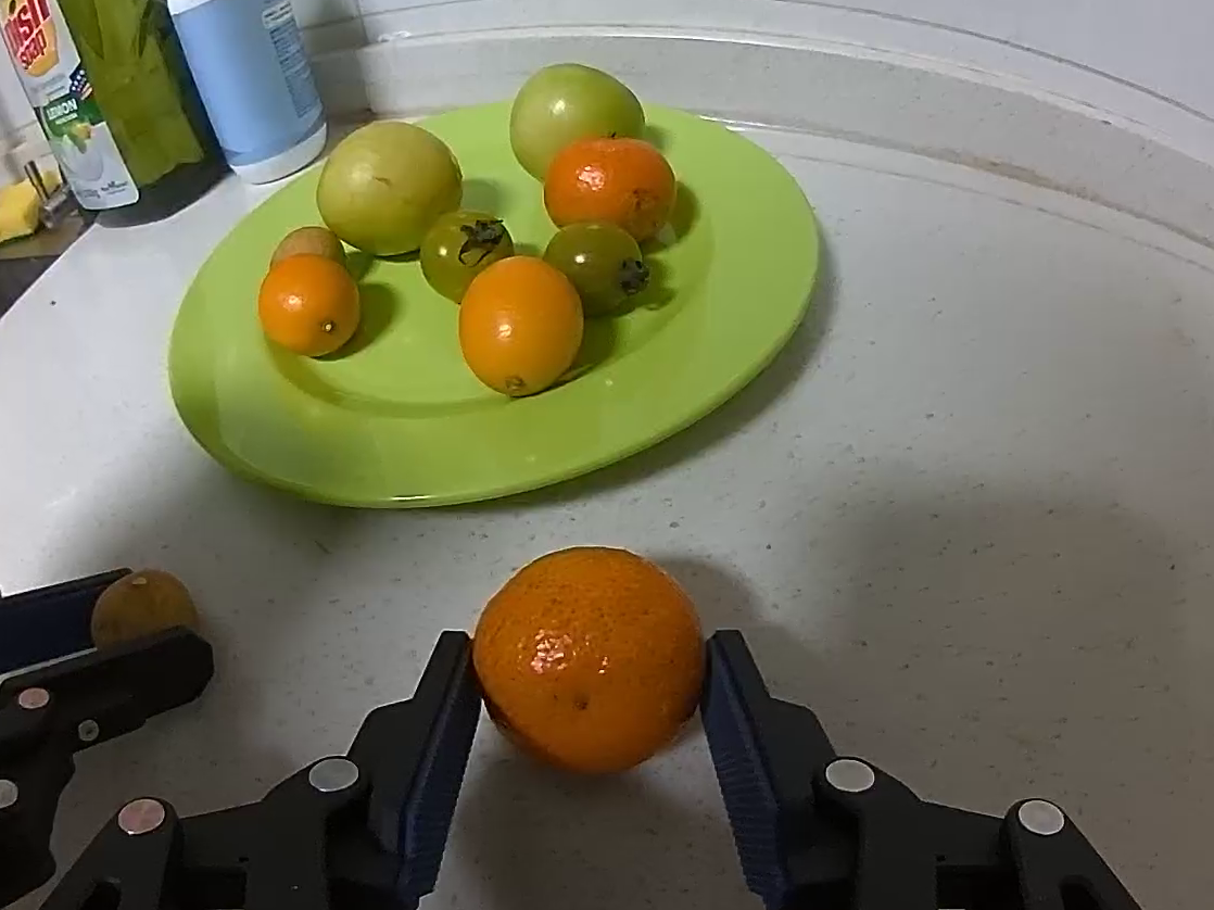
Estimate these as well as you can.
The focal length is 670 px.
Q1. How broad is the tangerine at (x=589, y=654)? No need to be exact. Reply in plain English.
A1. A grasp on the tangerine at (x=589, y=654) requires a jaw opening of about 4 centimetres.

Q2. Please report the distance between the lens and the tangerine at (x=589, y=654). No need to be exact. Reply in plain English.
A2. The tangerine at (x=589, y=654) sits 10 centimetres from the camera.

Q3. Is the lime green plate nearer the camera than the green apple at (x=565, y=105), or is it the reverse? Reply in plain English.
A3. Depth-wise, of the lime green plate and the green apple at (x=565, y=105), the nearer is the lime green plate.

